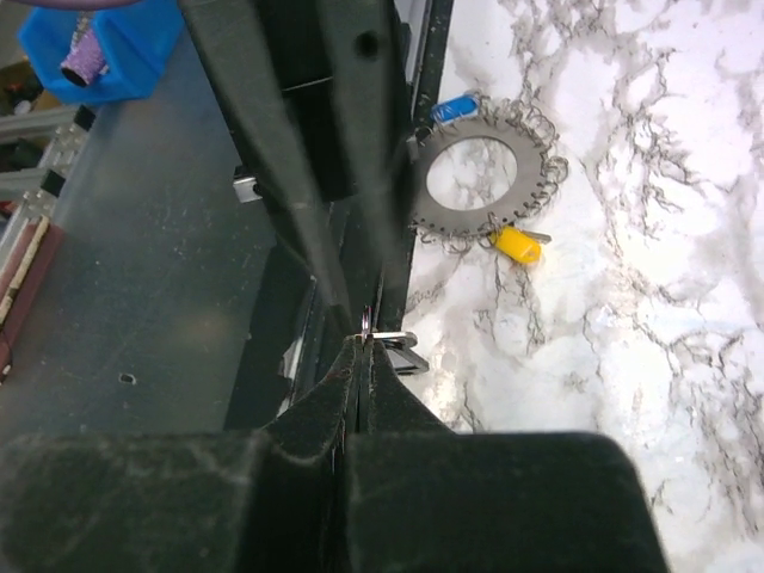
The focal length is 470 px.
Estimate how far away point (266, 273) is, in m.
0.48
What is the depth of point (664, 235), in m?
0.36
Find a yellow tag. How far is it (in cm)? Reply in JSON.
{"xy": [510, 241], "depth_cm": 39.3}
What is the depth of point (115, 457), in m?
0.03
